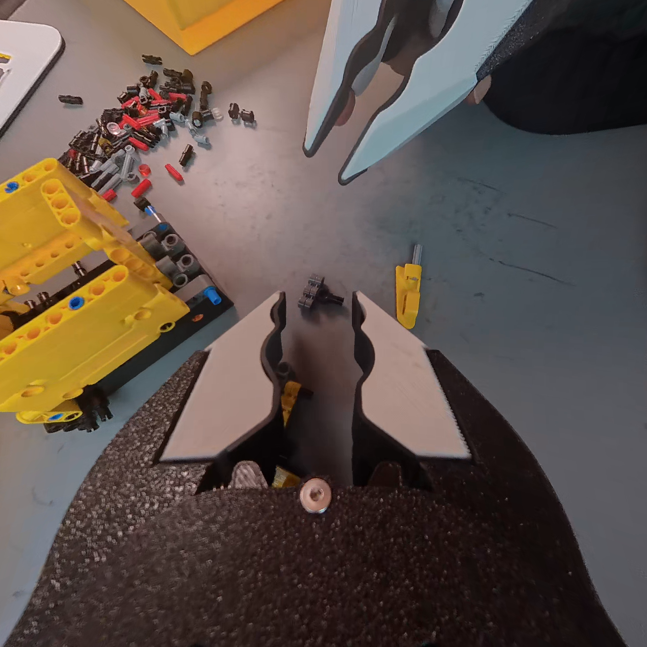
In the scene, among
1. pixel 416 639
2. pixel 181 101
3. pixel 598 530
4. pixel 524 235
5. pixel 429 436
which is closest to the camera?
pixel 416 639

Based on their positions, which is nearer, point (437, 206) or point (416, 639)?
point (416, 639)

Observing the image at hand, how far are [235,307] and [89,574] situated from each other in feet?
0.44

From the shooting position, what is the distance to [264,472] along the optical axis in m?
0.13

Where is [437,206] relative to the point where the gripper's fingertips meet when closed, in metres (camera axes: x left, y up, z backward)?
(-0.077, 0.065, -0.030)

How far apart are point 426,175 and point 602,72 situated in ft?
0.43

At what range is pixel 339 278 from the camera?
0.17m

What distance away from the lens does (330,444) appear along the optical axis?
0.472 ft

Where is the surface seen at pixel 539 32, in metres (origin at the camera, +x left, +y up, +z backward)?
(-0.082, 0.111, -0.103)

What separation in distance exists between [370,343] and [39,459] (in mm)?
189

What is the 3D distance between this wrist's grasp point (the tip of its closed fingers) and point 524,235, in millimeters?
137

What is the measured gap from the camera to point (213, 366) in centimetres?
8.8

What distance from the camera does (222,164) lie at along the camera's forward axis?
0.20 m

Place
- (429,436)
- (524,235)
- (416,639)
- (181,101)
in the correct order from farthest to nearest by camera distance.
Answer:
1. (181,101)
2. (524,235)
3. (429,436)
4. (416,639)

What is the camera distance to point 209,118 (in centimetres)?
21.1

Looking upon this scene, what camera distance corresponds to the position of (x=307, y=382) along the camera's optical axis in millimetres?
153

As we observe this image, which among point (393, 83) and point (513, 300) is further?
point (393, 83)

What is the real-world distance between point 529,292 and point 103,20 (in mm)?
432

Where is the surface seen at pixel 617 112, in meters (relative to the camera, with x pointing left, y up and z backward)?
(-0.200, 0.144, -0.185)

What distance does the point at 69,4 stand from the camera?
0.26 metres

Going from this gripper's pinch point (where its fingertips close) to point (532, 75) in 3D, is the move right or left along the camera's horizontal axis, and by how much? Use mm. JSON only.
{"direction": "right", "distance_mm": 144}

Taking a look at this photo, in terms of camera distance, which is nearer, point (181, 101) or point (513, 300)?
point (513, 300)

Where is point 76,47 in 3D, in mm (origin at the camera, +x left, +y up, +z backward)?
(223, 249, -244)

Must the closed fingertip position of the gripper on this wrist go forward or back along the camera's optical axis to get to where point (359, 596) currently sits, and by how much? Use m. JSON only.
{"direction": "back", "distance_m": 0.112}

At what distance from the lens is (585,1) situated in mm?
180

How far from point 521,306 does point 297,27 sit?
0.30 metres

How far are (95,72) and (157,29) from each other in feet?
0.23
